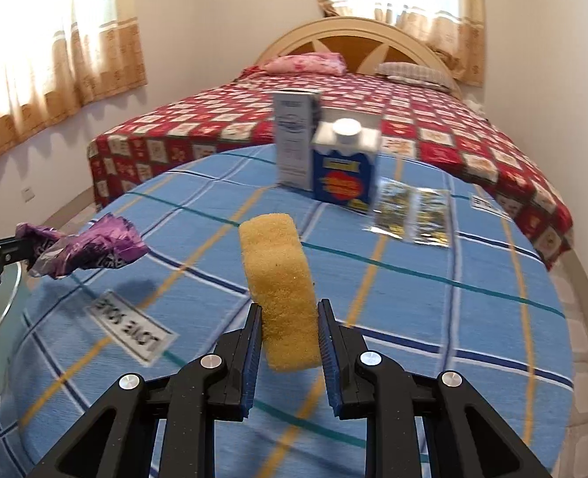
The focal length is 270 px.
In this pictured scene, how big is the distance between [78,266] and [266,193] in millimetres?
225

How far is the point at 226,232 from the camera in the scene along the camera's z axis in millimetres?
280

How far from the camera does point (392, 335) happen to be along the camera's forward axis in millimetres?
179

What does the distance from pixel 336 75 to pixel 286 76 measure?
369 mm

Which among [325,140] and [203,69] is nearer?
[325,140]

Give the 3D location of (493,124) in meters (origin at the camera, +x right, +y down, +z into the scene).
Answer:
(1.798, -1.029, 1.791)

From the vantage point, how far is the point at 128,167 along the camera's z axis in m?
0.835

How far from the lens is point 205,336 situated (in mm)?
184

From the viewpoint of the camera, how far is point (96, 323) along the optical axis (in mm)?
180

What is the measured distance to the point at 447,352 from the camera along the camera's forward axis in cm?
16.1

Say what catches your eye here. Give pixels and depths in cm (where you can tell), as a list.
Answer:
- white carton (297, 138): 31.4 cm
- blue milk carton (345, 164): 29.3 cm
- yellow sponge (281, 288): 11.5 cm
- bed (334, 98)

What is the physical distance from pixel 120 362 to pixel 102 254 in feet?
0.280

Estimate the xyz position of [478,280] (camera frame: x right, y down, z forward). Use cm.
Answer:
(17.2, 3.8, 20.9)

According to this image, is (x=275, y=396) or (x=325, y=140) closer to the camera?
(x=275, y=396)

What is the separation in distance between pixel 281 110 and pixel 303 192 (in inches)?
4.26

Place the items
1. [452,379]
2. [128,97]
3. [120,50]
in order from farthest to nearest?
[128,97] > [120,50] > [452,379]

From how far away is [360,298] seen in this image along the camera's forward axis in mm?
209

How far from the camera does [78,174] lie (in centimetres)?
143.5
